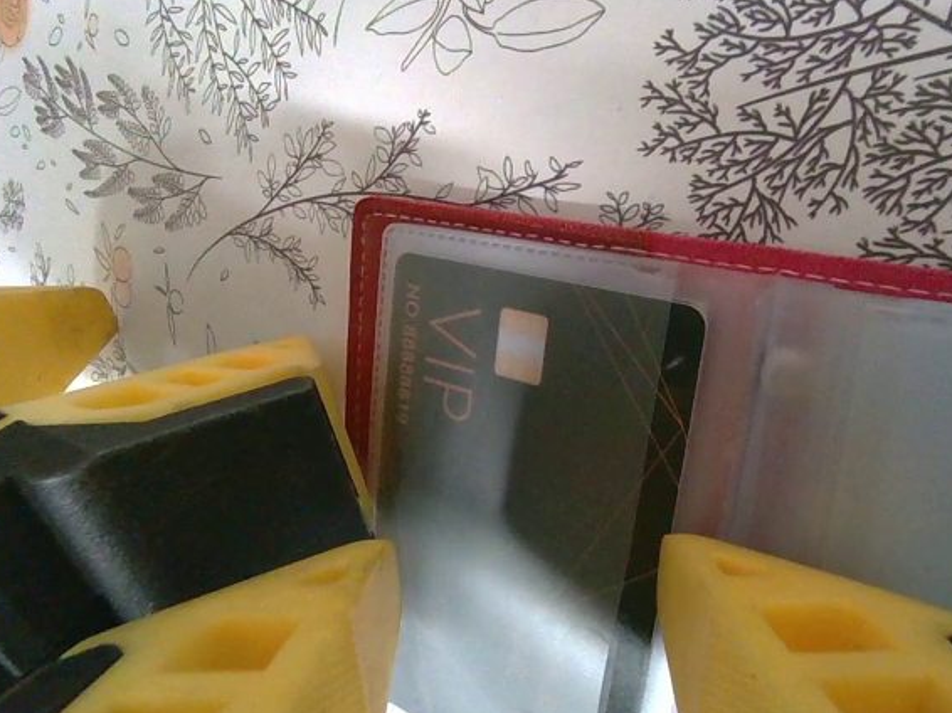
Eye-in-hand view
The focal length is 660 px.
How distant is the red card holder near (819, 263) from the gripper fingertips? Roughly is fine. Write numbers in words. Six centimetres
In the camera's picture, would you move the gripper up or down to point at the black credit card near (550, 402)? Up
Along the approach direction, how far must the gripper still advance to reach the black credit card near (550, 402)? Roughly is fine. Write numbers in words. Two centimetres
